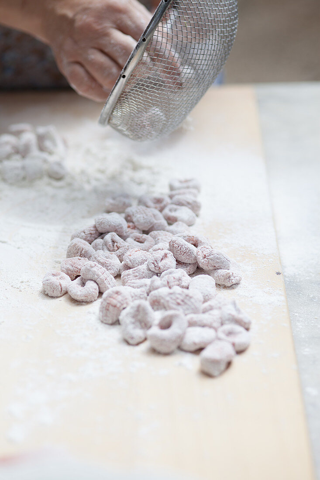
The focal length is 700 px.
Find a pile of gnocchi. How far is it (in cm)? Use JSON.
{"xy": [156, 276], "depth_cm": 47.8}
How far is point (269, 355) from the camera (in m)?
0.431
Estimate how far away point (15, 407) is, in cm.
40.6
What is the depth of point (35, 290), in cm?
48.5
